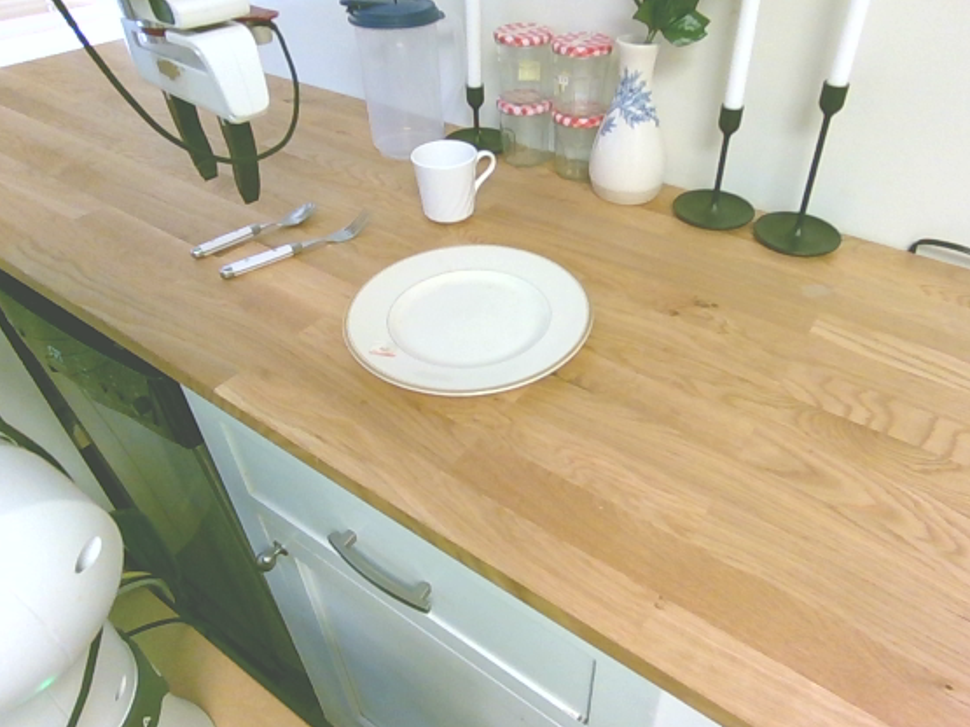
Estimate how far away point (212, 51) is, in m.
0.567
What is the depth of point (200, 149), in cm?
72.4
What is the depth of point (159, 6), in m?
0.561
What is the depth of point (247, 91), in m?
0.595
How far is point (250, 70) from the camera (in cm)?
59.2
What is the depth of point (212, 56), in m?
0.567
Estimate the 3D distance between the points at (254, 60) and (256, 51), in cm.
0.8
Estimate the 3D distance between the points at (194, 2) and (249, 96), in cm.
8.0
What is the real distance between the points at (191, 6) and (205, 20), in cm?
1.4
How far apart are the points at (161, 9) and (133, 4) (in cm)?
3.5
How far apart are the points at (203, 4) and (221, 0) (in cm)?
1.5
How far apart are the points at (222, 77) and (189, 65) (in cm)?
5.9
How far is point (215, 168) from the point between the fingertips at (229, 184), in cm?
4.1
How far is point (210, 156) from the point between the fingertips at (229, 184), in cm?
4.5
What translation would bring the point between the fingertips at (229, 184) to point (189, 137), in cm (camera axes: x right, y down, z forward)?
-3.7, -4.7, -1.0
